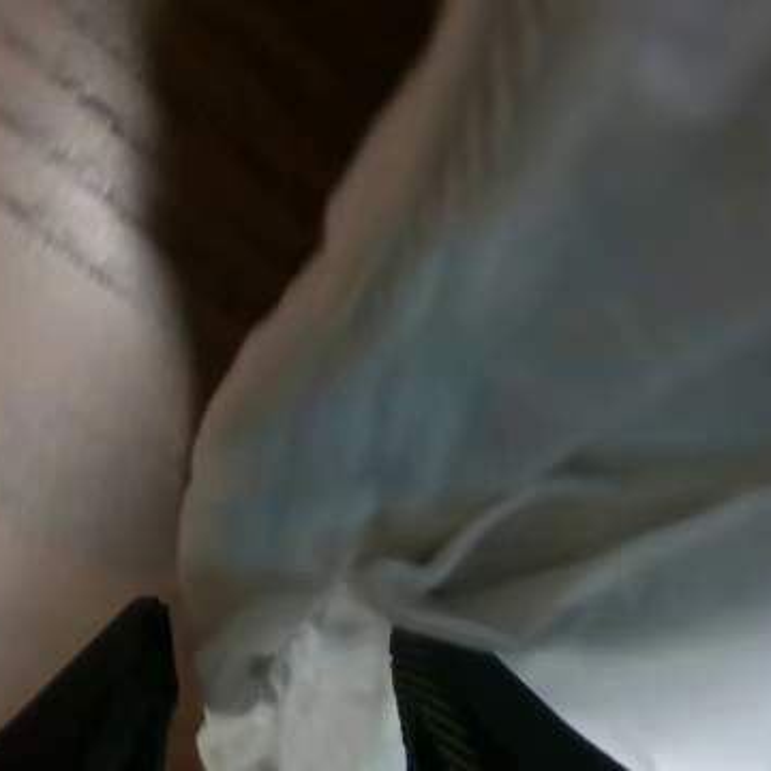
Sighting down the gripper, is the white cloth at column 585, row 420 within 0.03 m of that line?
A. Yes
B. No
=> B
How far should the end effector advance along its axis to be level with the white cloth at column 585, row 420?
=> 9 mm
